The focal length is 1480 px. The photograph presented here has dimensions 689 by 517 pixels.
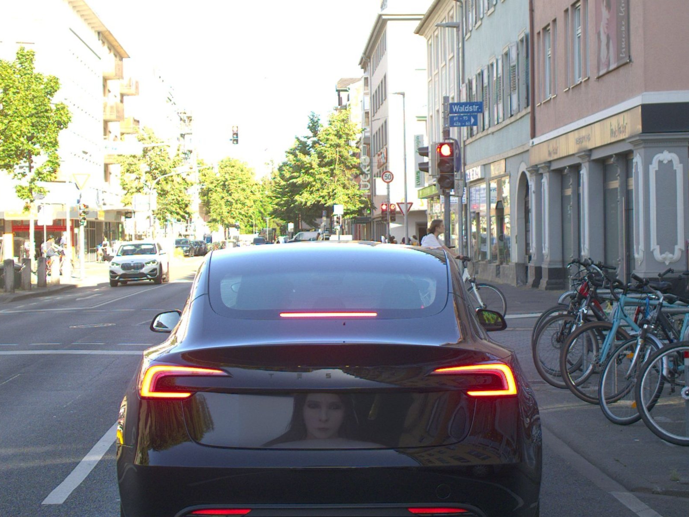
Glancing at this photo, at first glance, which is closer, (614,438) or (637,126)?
(614,438)

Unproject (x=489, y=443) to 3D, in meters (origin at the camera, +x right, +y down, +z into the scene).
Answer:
(0.57, 0.72, 5.84)

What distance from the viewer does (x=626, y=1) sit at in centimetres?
2971

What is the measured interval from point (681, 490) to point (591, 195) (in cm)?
2702

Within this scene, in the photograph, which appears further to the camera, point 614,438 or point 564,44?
point 564,44

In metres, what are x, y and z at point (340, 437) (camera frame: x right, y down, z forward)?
(-0.01, 0.69, 5.75)

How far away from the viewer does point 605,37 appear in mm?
32191

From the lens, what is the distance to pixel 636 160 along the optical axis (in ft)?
99.2

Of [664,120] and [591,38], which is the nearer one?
[664,120]

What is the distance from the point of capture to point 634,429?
1108 cm

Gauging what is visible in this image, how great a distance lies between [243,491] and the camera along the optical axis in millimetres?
5774

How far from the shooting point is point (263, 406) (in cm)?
578

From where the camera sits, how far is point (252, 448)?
5.90 m

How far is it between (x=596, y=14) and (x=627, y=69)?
11.4ft

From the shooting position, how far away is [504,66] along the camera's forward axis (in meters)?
48.1

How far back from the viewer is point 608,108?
3182 cm

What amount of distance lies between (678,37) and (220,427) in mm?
22895

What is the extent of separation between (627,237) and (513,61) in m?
14.2

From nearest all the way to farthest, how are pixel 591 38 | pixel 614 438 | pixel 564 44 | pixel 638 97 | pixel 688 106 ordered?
pixel 614 438, pixel 688 106, pixel 638 97, pixel 591 38, pixel 564 44

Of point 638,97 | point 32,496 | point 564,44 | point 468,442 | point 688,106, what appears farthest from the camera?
point 564,44

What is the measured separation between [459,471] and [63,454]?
5042 mm

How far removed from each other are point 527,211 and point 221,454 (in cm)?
3838

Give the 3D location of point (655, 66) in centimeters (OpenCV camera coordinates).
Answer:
(579, -353, 2752)
